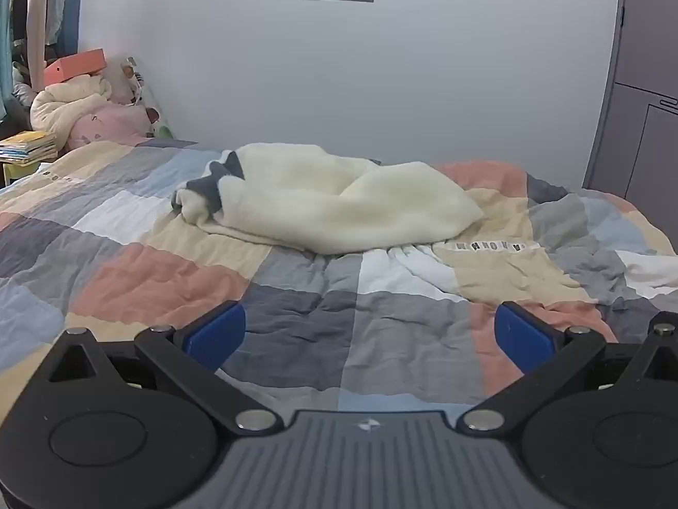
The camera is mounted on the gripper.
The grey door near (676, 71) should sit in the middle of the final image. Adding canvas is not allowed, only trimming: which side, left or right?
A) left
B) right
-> A)
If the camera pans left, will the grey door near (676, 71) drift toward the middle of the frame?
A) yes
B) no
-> B)
